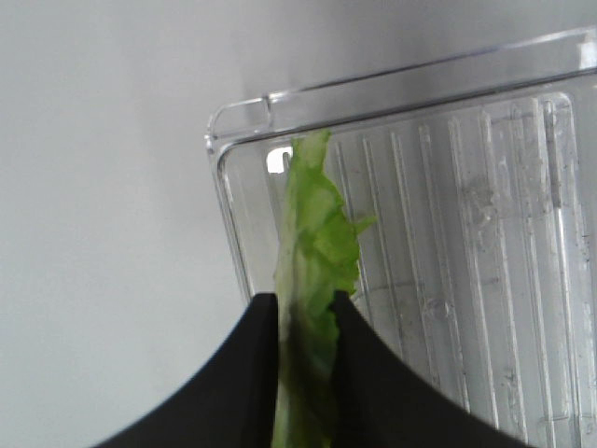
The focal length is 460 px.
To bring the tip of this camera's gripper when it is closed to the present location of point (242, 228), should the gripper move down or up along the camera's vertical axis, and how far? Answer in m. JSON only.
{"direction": "up", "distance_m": 0.021}

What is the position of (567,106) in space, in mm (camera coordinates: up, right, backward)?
(36, 102, -175)

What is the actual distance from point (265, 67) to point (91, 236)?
10.4cm

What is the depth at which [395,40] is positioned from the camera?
17.6 centimetres

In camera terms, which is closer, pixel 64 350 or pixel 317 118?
pixel 317 118

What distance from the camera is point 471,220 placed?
0.614 ft

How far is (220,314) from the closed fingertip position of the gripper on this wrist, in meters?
0.091

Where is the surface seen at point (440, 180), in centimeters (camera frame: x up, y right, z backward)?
(0.9, 5.8, -18.5)

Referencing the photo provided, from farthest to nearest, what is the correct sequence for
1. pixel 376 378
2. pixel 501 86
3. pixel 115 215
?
pixel 115 215, pixel 501 86, pixel 376 378

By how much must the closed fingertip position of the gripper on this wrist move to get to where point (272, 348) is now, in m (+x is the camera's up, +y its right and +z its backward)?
(0.000, -0.005, 0.020)

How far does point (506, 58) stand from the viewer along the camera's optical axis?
0.572 feet

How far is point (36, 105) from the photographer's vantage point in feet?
0.628

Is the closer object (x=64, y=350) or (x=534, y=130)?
(x=534, y=130)

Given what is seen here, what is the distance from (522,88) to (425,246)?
0.071 metres

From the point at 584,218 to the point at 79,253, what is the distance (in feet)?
0.687

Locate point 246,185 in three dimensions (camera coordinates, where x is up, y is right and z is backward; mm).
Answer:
(8, -21, -191)

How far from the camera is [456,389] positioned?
0.663 feet

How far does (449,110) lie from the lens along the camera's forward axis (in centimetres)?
17.9

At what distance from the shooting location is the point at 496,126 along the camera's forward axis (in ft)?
0.588

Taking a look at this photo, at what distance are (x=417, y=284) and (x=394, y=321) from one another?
19 mm

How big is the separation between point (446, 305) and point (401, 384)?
128mm

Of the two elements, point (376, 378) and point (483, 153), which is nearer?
point (376, 378)

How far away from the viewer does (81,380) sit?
21.6 cm

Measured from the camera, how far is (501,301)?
19.3 cm

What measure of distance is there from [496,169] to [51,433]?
0.236 m

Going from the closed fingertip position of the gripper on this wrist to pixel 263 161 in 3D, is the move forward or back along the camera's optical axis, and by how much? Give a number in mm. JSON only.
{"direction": "forward", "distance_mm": 68}

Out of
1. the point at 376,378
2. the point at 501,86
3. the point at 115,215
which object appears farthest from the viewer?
the point at 115,215
